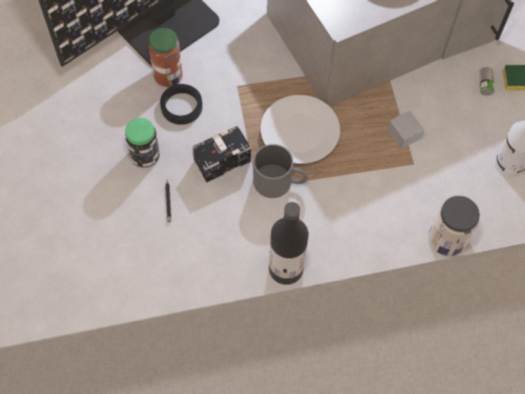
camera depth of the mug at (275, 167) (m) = 2.01
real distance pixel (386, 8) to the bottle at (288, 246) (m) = 0.58
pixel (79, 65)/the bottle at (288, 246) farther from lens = pixel (79, 65)
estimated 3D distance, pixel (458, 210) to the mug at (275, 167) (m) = 0.43
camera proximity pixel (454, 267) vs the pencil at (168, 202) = pencil at (168, 202)
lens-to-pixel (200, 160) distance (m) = 1.94
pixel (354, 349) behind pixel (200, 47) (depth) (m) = 0.43
